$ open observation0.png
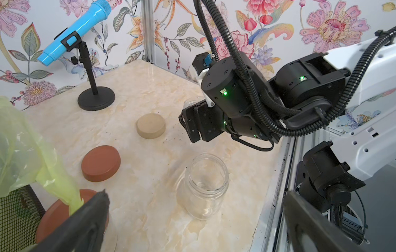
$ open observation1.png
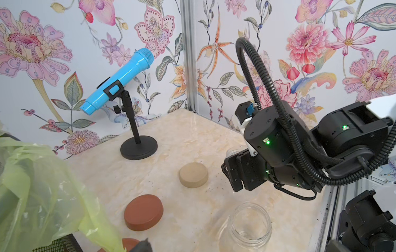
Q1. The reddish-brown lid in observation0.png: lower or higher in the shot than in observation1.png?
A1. higher

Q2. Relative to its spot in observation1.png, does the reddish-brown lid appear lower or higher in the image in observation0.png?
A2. higher

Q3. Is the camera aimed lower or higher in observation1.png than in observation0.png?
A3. higher

